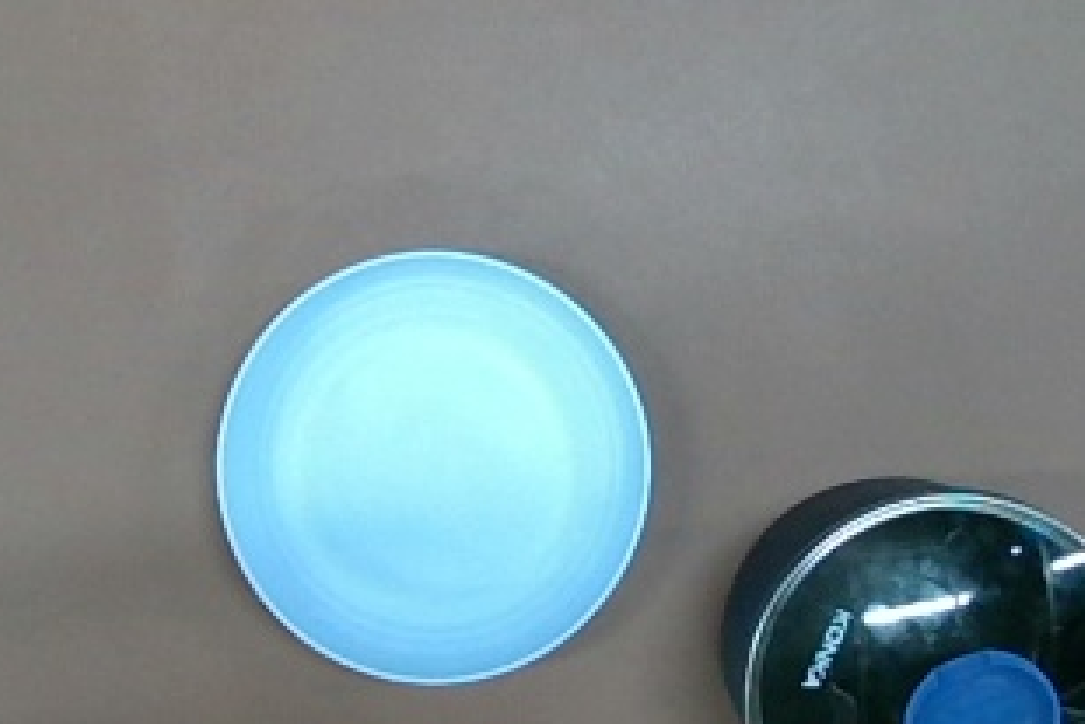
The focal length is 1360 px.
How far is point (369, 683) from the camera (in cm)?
66.7
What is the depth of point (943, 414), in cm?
64.5
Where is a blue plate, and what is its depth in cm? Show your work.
Pixel: (435, 466)
Edges: (215, 468), (652, 468)
Size in pixels = 652 − 215 = 437 px
True size ≈ 20.2 cm
Distance from the camera = focal length × true size ÷ size in pixels = 1360 × 20.2 ÷ 437 = 62.9 cm
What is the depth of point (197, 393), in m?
0.646
